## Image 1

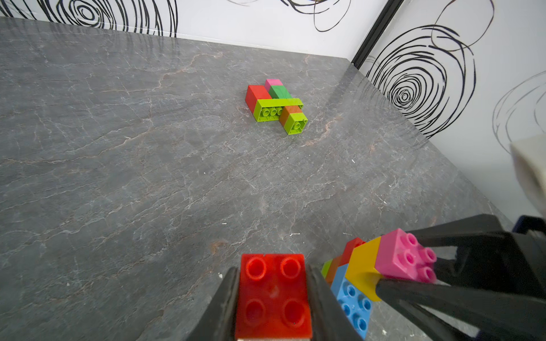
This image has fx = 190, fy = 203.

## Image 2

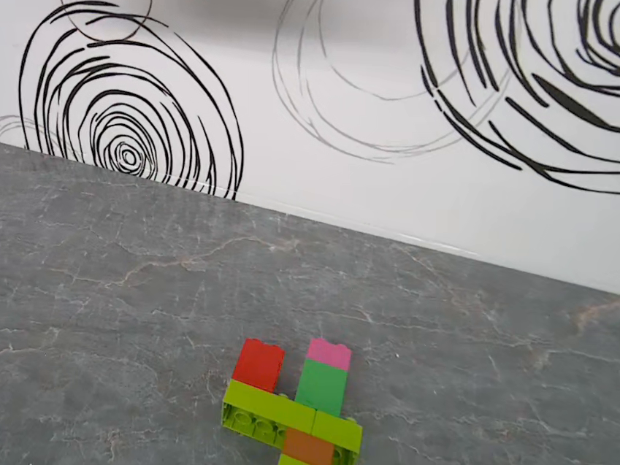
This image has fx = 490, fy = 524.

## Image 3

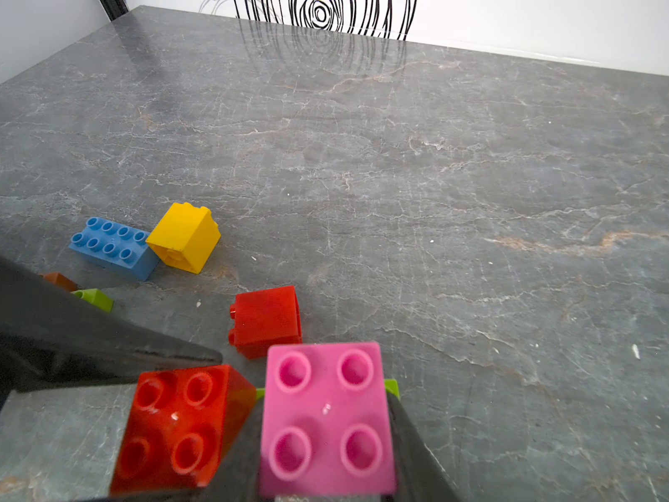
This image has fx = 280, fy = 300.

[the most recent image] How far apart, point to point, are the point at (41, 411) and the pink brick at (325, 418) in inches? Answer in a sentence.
In the real scene, the point at (41, 411) and the pink brick at (325, 418) are separated by 8.7 inches, point to point.

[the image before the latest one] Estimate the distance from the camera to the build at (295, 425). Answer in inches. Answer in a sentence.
The build at (295, 425) has a depth from the camera of 13.6 inches.

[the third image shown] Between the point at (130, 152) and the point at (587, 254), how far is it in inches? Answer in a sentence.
The actual distance between the point at (587, 254) and the point at (130, 152) is close to 17.8 inches.

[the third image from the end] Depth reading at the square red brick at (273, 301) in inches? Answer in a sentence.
In camera coordinates, the square red brick at (273, 301) has a depth of 3.3 inches.

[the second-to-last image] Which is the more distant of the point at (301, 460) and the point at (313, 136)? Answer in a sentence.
Between the point at (313, 136) and the point at (301, 460), the one that lies farther from the camera is the point at (313, 136).

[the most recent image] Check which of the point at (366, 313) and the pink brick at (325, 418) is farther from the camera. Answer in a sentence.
Ranking the point at (366, 313) and the pink brick at (325, 418) by depth, the farther comes out as the point at (366, 313).

